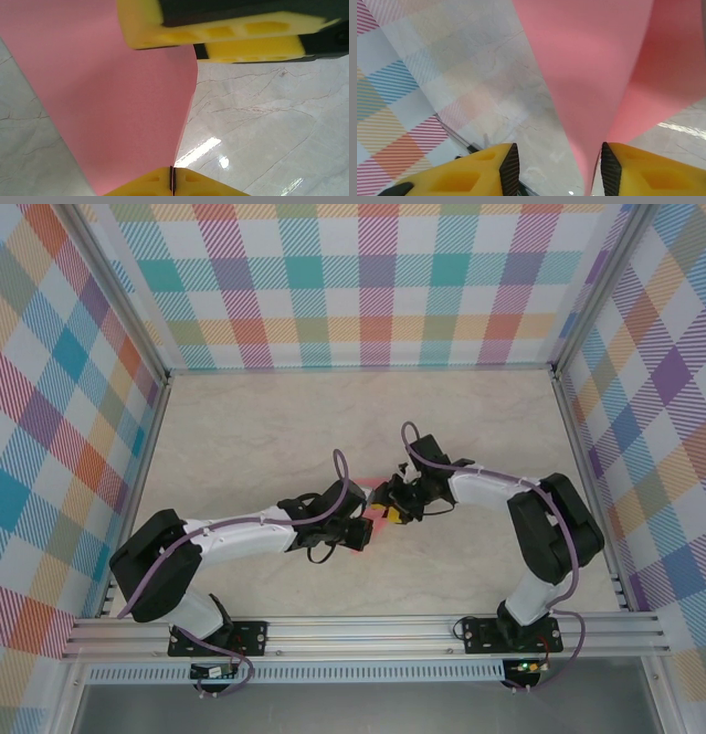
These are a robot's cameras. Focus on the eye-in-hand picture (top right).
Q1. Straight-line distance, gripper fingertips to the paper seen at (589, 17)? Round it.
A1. 6 cm

